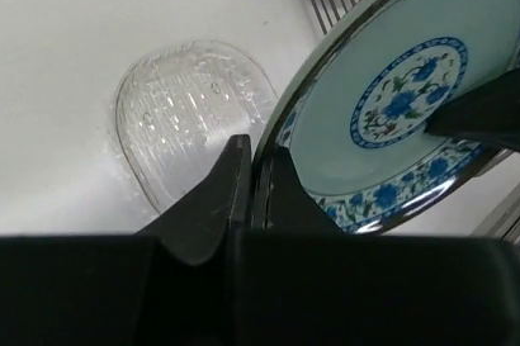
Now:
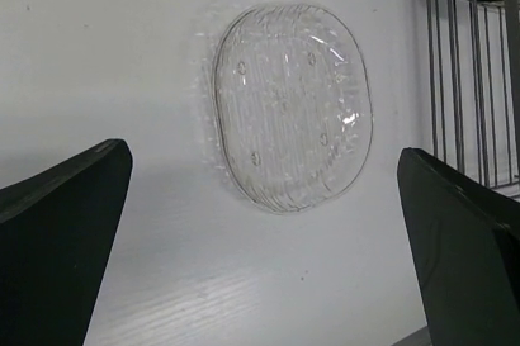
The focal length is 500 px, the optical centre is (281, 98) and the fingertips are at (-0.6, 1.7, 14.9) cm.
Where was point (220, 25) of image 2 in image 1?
[113, 88]
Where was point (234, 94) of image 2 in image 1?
[148, 144]
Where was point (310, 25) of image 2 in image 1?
[202, 58]
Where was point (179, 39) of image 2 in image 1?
[81, 114]
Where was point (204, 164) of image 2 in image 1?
[139, 218]
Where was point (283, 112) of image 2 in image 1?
[203, 145]
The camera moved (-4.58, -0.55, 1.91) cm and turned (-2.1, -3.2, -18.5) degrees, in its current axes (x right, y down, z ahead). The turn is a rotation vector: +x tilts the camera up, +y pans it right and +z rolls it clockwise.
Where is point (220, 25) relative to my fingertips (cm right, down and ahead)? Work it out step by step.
In image 1: (113, 88)
Lens distortion: small
Corrected for the turn = (113, 88) rotated by (2.1, 3.2, 18.5) degrees = (157, 23)
Shift in x = 157 - 220 = -63 px
Pixels from centre = 157 - 281 = -124 px
Depth = (focal length * move right - pixels from centre * move ahead) / shift = (500 * (-4.58) - (-124) * 1.91) / (-63) = (-2290 - (-236.84)) / (-63) = -2053.16 / (-63) = 32.6 cm
Right of the camera = (x - centre x) * depth / focal length = (220 - 281) * 32.6 / 500 = -4.0 cm
Down from the camera = (y - centre y) * depth / focal length = (25 - 98) * 32.6 / 500 = -4.8 cm
Offset = (right, down, depth) - fingertips = (-4.0, -4.8, 32.6) - (-0.6, 1.7, 14.9) = (-3.4, -6.5, 17.7) cm
Would closing now pinch that exact spot? no
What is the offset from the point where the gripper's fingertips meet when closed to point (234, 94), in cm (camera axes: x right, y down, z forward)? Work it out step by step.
In image 1: (148, 144)
Lens distortion: small
Corrected for the turn = (148, 144) rotated by (2.1, 3.2, 18.5) degrees = (173, 86)
Shift in x = 173 - 234 = -61 px
Pixels from centre = 173 - 281 = -108 px
Depth = (focal length * move right - pixels from centre * move ahead) / shift = (500 * (-4.58) - (-108) * 1.91) / (-61) = (-2290 - (-206.28)) / (-61) = -2083.72 / (-61) = 34.2 cm
Right of the camera = (x - centre x) * depth / focal length = (234 - 281) * 34.2 / 500 = -3.2 cm
Down from the camera = (y - centre y) * depth / focal length = (94 - 98) * 34.2 / 500 = -0.3 cm
Offset = (right, down, depth) - fingertips = (-3.2, -0.3, 34.2) - (-0.6, 1.7, 14.9) = (-2.6, -2.0, 19.3) cm
Would closing now pinch that exact spot? no
